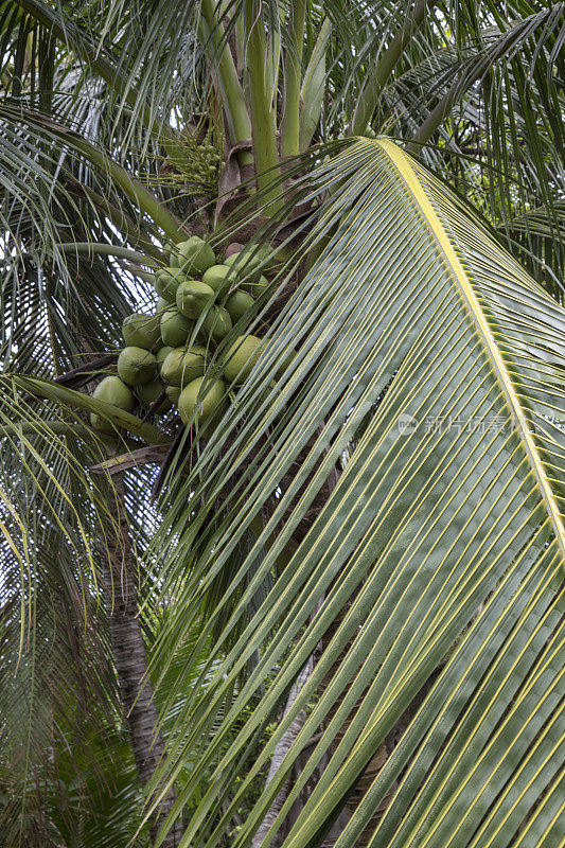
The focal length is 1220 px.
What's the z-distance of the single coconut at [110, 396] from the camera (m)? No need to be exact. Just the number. 4.76
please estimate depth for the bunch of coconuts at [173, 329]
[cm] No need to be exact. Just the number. 450
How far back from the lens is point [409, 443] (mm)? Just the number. 2991
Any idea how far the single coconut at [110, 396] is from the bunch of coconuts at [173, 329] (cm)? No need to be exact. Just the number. 45
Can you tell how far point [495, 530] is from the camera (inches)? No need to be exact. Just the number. 108
